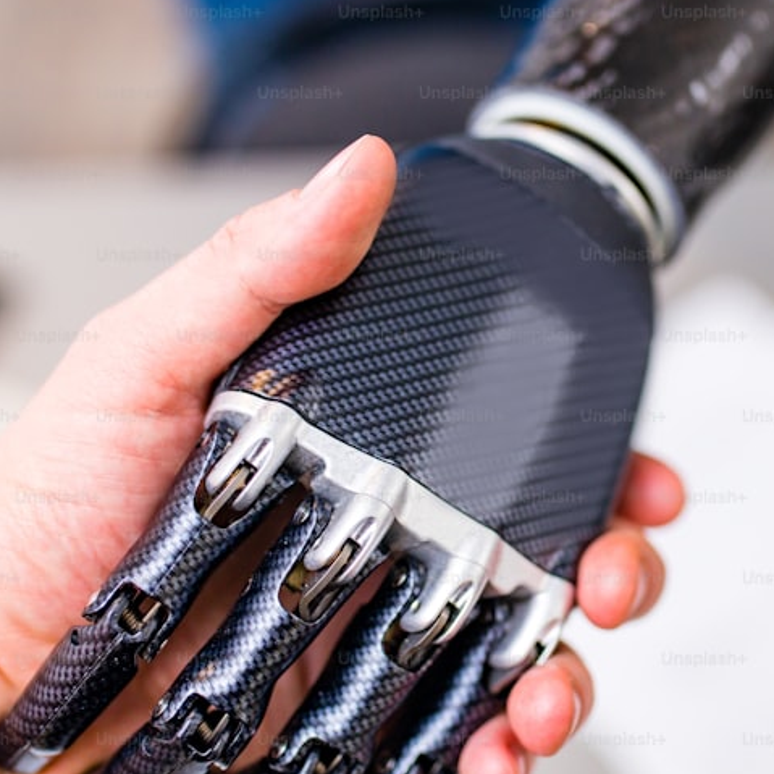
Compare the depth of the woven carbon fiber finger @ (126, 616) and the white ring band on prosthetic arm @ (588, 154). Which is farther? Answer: white ring band on prosthetic arm
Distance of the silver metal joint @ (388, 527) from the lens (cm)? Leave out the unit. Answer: 31.4
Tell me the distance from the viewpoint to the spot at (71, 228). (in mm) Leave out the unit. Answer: 509
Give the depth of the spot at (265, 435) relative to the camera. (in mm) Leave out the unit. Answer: 307
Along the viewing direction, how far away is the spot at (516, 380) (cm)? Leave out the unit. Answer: 33.5
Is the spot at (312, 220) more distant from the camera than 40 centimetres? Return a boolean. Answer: false
